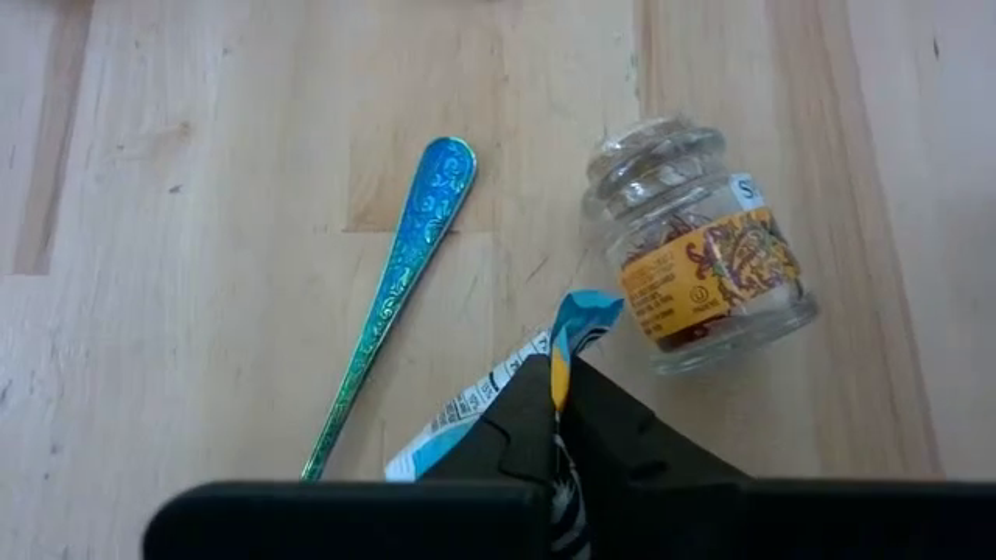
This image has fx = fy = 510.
Q1. To move the spice jar farther from the frame's centre, would a left or right pan of the camera help? Return JSON.
A1. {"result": "left"}

Q2. Is it false that the spice jar sits left of the photo's centre? Return JSON.
A2. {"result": "yes"}

